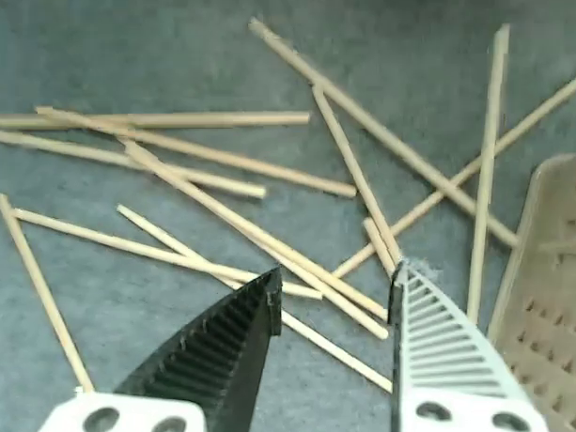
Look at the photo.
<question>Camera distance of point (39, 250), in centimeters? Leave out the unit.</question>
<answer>25.2</answer>
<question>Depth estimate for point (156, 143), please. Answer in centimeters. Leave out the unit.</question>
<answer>24.8</answer>
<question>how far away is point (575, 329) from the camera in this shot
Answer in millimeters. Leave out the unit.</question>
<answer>169</answer>
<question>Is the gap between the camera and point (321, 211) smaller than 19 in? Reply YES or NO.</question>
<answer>YES.</answer>
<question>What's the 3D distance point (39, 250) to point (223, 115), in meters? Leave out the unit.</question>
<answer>0.134</answer>
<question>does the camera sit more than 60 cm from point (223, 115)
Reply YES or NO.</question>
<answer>NO.</answer>
